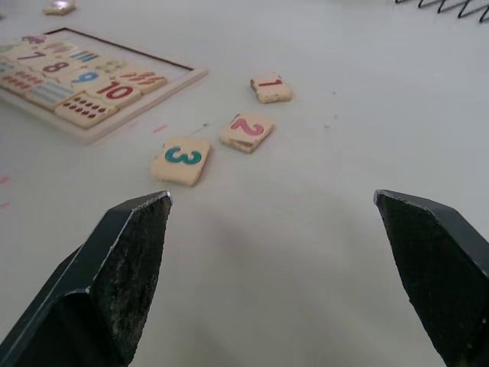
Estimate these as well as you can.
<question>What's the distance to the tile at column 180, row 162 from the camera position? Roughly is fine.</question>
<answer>7 inches.</answer>
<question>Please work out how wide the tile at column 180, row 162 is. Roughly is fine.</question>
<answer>1 inch.</answer>
